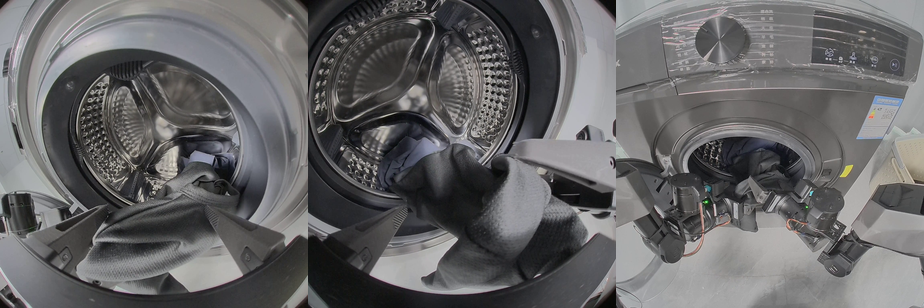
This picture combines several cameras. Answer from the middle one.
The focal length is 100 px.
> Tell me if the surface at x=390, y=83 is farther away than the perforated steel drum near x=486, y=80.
no
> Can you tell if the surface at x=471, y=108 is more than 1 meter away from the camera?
no
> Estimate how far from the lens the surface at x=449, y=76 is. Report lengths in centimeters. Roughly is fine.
29
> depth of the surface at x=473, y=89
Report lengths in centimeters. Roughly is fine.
37
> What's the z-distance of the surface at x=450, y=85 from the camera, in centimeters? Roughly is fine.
31
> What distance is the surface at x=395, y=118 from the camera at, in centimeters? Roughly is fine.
26
